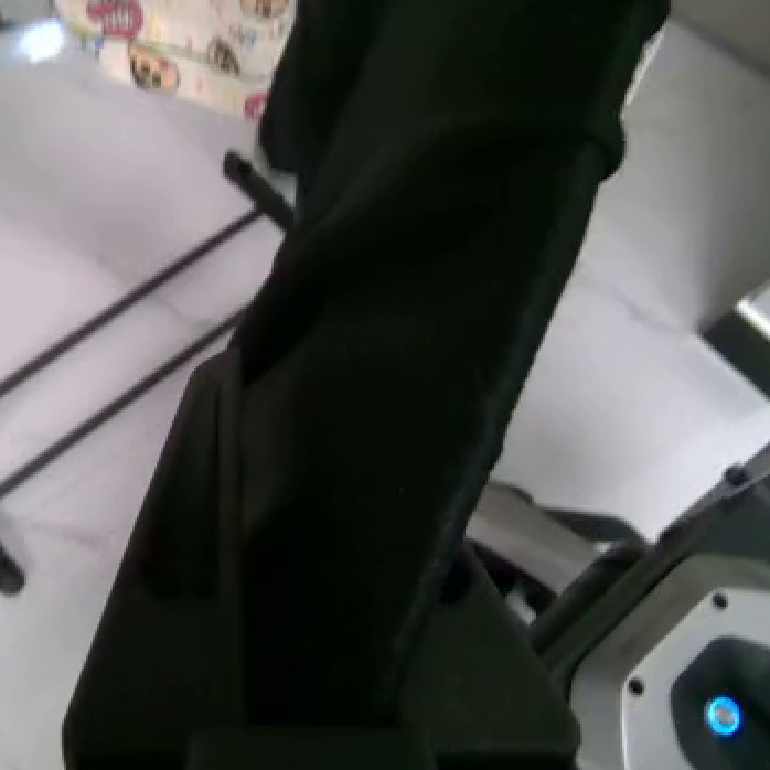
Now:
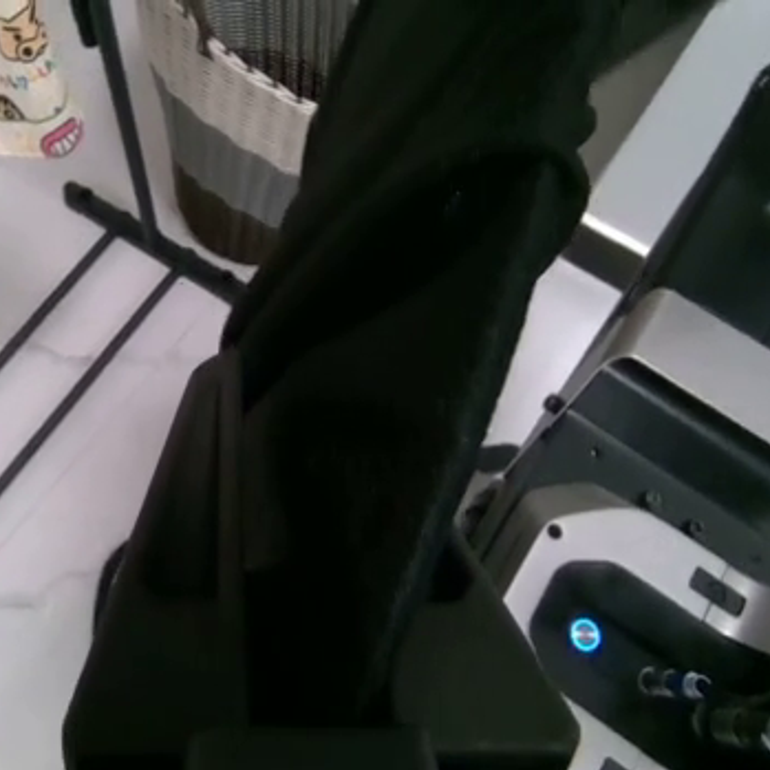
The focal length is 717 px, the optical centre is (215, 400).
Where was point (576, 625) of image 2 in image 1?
[716, 703]
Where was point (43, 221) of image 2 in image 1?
[195, 184]
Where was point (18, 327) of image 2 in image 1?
[146, 278]
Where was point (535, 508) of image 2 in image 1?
[699, 573]
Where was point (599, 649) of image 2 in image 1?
[735, 735]
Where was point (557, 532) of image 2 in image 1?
[722, 602]
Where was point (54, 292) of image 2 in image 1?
[190, 253]
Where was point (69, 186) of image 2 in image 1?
[230, 156]
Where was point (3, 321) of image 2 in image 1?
[135, 268]
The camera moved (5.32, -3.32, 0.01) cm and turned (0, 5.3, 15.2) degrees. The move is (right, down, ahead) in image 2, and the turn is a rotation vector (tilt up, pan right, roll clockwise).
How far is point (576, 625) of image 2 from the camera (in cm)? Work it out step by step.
In image 1: (716, 703)
Lens distortion: small
Without the rotation = (716, 703) rotated by (0, -5.3, -15.2) degrees = (680, 560)
Disparity in x = 680 − 576 = 104 px
Pixels from centre = 680 − 215 = 465 px
Depth = (focal length × move right − pixels from centre × move ahead) / disparity = (717 × 5.32 − 465 × 0.01) / 104 = (3814.44 − 4.65) / 104 = 3809.79 / 104 = 36.6 cm
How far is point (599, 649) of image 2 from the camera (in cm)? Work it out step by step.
In image 1: (735, 735)
Lens distortion: small
Without the rotation = (735, 735) rotated by (0, -5.3, -15.2) degrees = (704, 583)
Disparity in x = 704 − 599 = 105 px
Pixels from centre = 704 − 215 = 489 px
Depth = (focal length × move right − pixels from centre × move ahead) / disparity = (717 × 5.32 − 489 × 0.01) / 105 = (3814.44 − 4.89) / 105 = 3809.55 / 105 = 36.3 cm
